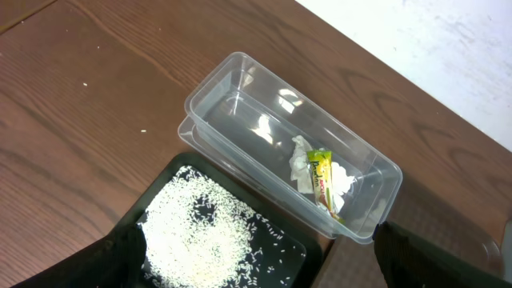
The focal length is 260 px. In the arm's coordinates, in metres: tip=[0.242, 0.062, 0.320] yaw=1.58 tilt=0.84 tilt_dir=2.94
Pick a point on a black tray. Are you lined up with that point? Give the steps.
Black tray: pixel (305, 265)
Spot straight below the gripper: (206, 240)
Offset right in the picture ≈ 0.157 m
Offset up in the picture ≈ -0.034 m
Picture right, in the arm's axes = (cos(yaw), sin(yaw)) = (cos(1.58), sin(1.58)) = (-0.009, 1.000)
Picture up, in the arm's axes = (-sin(yaw), cos(yaw)) = (-1.000, -0.009)
Move = offset right × picture right + offset up × picture up = 0.157 × (-0.009, 1.000) + (-0.034) × (-1.000, -0.009) = (0.033, 0.157) m
Target = tip + move = (0.242, 0.062) + (0.033, 0.157) = (0.275, 0.219) m
Length of the move = √(0.033² + 0.157²) = 0.160 m
Lined up (within 0.02 m)? 0.160 ≥ 0.02, so no
